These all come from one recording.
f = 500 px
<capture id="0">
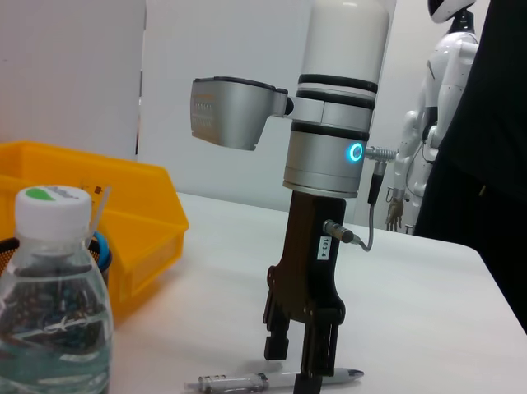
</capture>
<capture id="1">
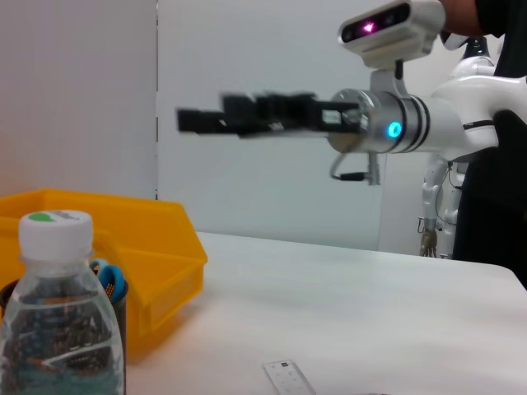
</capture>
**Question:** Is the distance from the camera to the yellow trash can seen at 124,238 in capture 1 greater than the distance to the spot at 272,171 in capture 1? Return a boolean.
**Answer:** False

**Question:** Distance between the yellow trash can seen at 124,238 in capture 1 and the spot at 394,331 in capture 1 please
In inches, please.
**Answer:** 12.5

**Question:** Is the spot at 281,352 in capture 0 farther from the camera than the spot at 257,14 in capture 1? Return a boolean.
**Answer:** False

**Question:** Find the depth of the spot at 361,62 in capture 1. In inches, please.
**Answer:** 31.8

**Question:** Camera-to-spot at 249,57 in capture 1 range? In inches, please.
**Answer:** 33.2

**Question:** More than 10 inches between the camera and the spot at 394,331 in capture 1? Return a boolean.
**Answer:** True

